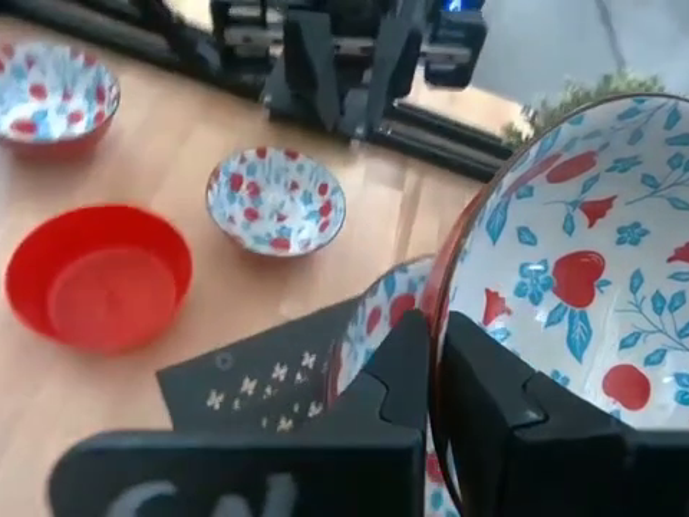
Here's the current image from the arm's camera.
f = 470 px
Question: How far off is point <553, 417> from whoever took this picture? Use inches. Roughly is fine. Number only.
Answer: 2

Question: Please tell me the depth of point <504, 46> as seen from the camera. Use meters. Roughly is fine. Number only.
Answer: 2.39

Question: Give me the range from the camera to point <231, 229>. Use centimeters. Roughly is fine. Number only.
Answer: 43

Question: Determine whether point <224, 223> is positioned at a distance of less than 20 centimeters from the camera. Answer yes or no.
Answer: no

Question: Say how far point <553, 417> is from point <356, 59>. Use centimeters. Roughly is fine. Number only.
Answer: 32

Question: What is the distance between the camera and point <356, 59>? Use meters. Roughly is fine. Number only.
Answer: 0.34

